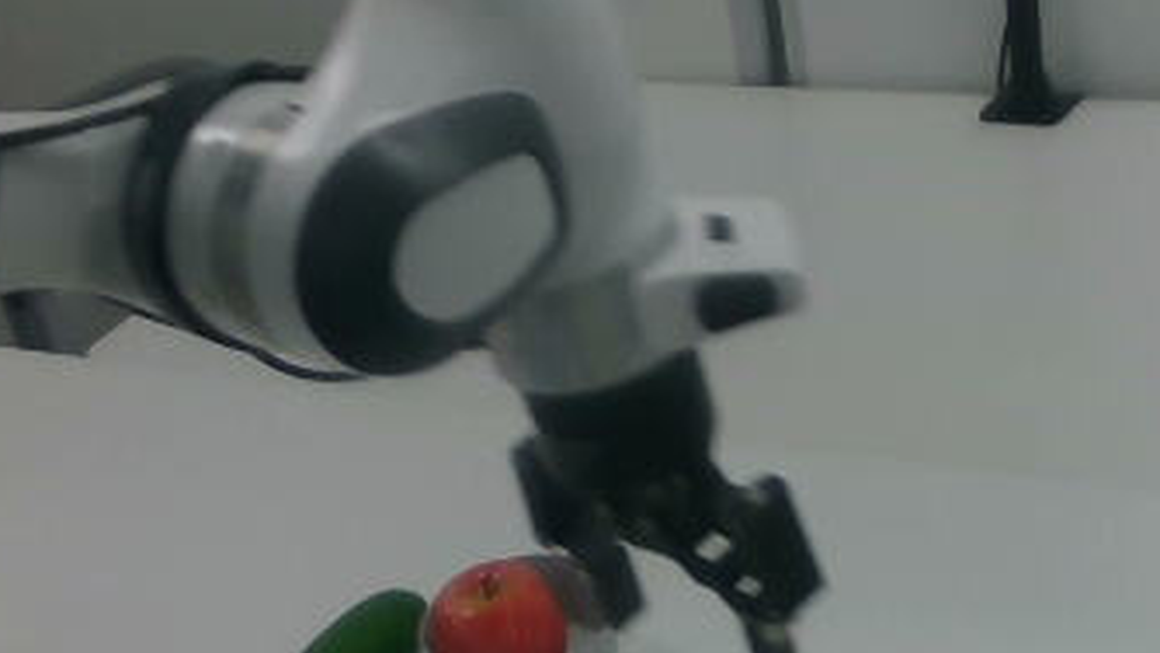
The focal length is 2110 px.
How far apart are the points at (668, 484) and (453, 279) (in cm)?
17.5
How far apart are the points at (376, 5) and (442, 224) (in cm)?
8.1
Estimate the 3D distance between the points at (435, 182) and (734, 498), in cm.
21.0
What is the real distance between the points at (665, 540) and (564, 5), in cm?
23.4
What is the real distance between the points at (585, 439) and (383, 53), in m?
0.19
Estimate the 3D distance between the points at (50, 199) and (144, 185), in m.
0.03
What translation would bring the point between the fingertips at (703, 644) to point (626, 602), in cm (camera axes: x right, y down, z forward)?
-3.5, -1.8, 2.1
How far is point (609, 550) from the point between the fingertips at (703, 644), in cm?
6.0
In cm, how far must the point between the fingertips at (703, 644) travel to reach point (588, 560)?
6.4
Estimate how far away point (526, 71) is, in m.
0.73
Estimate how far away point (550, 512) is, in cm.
93.8
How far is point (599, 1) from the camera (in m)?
0.76
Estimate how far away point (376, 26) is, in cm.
71.2
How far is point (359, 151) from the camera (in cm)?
69.1
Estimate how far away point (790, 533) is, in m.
0.86
